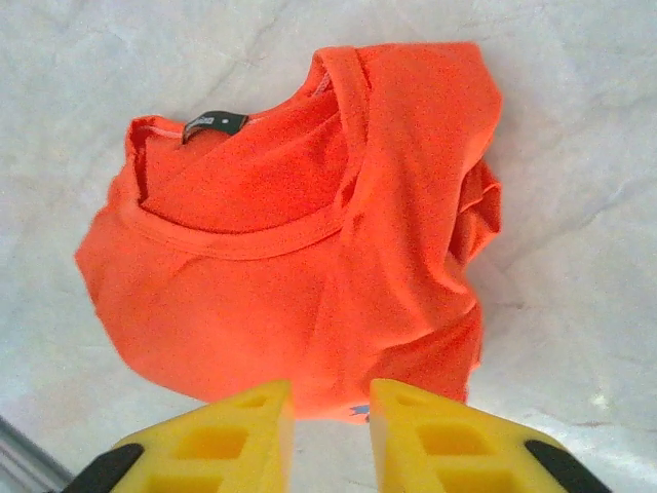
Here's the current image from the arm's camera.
the spot at 181,290-the spot at 513,291 closer to camera: spot at 513,291
the spot at 42,269 camera distance (mm): 401
closer to viewer the spot at 285,41 vs the spot at 463,86: spot at 463,86
line length the spot at 181,290 to the spot at 201,40 (mm): 151
which farther the spot at 118,161 or the spot at 201,40: spot at 118,161
est. distance the spot at 513,291 to the spot at 463,86 (mm): 86
real distance the spot at 285,41 to the spot at 42,269 (mm): 349
